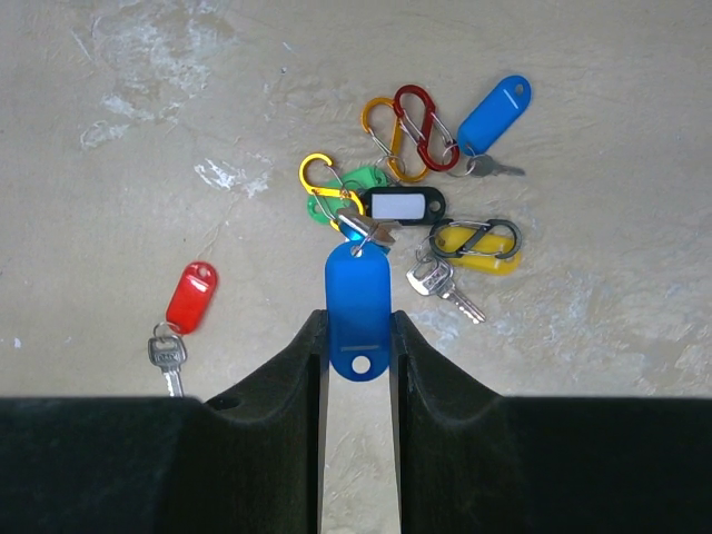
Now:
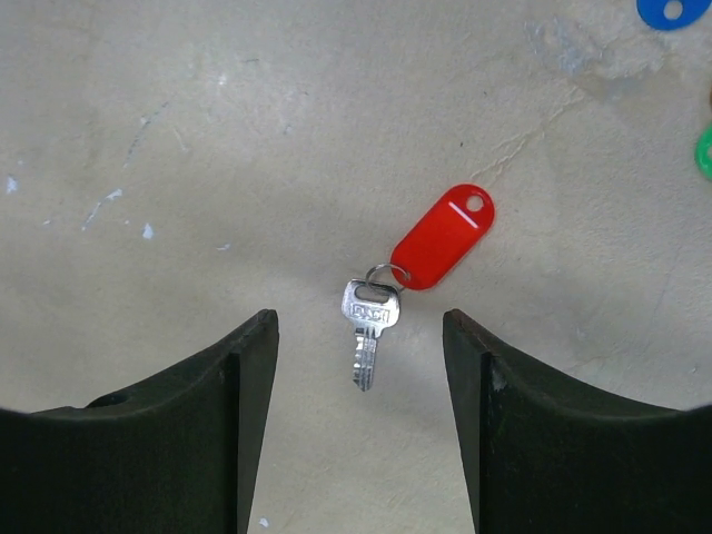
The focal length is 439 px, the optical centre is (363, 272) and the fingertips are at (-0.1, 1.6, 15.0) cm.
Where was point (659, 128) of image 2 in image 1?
[285, 203]
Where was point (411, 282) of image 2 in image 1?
[182, 330]
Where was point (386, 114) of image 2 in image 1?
[138, 233]
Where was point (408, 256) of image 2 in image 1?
[176, 314]
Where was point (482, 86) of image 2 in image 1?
[184, 204]
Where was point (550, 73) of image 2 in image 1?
[217, 189]
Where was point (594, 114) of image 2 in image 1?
[248, 204]
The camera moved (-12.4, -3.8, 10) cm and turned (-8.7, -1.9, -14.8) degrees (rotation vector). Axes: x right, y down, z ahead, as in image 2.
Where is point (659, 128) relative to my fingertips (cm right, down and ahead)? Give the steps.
In image 1: (285, 203)
Lens distortion: small
With the camera's turn undone = (285, 203) rotated by (8.7, 1.9, 14.8) degrees = (327, 117)
Disparity in x = 327 - 659 = -332 px
Pixels from centre = 327 - 363 = -36 px
Depth = (focal length * move right - pixels from centre * move ahead) / disparity = (439 * (-12.4) - (-36) * 10) / (-332) = (-5443.6 - (-360)) / (-332) = -5083.6 / (-332) = 15.3 cm
Right of the camera: about 10.5 cm
Down from the camera: about -5.1 cm
Offset = (right, down, depth) - fingertips = (10.5, -5.1, 15.3) - (-0.1, 1.6, 15.0) = (10.6, -6.7, 0.3) cm
If I closed now, would that point be between the fingertips? no
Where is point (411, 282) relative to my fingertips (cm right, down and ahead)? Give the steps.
In image 1: (182, 330)
Lens distortion: small
With the camera's turn undone = (182, 330) rotated by (8.7, 1.9, 14.8) degrees = (199, 218)
Disparity in x = 199 - 411 = -212 px
Pixels from centre = 199 - 363 = -164 px
Depth = (focal length * move right - pixels from centre * move ahead) / disparity = (439 * (-12.4) - (-164) * 10) / (-212) = (-5443.6 - (-1640)) / (-212) = -3803.6 / (-212) = 17.9 cm
Right of the camera = (x - centre x) * depth / focal length = (411 - 363) * 17.9 / 439 = 2.0 cm
Down from the camera = (y - centre y) * depth / focal length = (282 - 272) * 17.9 / 439 = 0.4 cm
Offset = (right, down, depth) - fingertips = (2.0, 0.4, 17.9) - (-0.1, 1.6, 15.0) = (2.1, -1.2, 2.9) cm
If I closed now, would that point be between the fingertips? no
